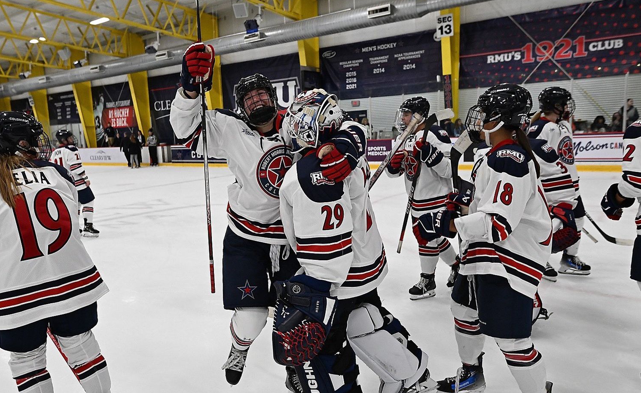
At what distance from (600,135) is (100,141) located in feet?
63.2

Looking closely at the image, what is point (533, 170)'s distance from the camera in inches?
67.9

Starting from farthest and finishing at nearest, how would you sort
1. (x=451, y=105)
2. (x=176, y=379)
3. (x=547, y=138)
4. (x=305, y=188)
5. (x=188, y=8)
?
(x=188, y=8) → (x=451, y=105) → (x=547, y=138) → (x=176, y=379) → (x=305, y=188)

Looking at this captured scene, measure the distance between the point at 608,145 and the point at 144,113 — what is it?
16120mm

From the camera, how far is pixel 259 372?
7.92ft

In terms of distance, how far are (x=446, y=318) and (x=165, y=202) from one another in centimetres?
618

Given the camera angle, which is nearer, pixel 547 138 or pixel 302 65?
pixel 547 138

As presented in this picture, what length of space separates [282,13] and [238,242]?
12571 millimetres

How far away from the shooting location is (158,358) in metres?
2.59

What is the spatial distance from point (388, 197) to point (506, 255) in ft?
20.0

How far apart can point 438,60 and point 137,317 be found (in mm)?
11907

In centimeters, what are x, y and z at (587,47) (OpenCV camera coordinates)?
(615, -344, 1121)

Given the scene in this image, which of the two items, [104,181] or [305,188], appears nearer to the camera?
[305,188]

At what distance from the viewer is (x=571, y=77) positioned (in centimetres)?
1142

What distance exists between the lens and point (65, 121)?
22.5m

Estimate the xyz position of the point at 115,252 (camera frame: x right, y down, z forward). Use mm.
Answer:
(-2195, 603, 4926)

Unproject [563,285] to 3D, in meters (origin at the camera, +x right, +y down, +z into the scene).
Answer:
(1.83, 0.67, 3.60)

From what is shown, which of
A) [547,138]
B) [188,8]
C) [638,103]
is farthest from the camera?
[188,8]

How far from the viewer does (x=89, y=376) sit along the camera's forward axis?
180cm

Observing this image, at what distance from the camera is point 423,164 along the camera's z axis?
3.38 metres

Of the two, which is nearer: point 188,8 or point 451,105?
point 451,105

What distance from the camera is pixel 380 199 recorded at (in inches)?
303

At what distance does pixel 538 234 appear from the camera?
178cm
